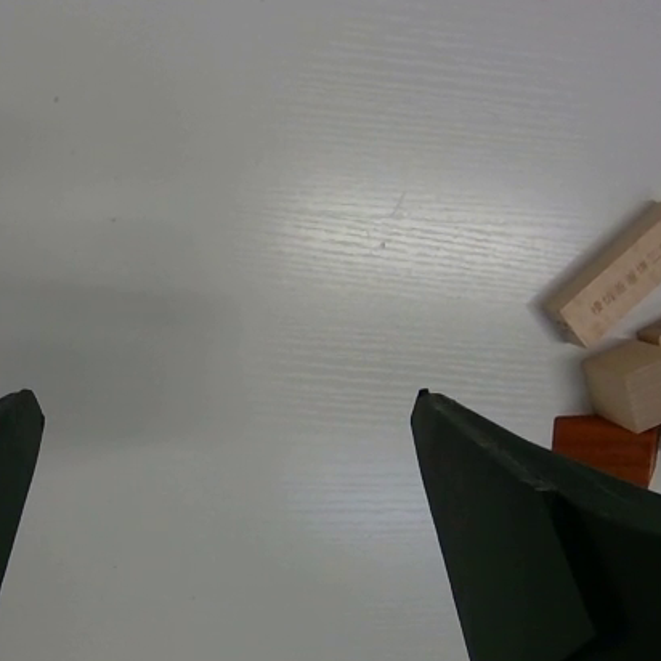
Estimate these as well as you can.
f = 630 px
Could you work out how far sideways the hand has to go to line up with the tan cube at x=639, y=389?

18.1cm to the right.

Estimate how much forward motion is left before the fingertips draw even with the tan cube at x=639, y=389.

7.5cm.

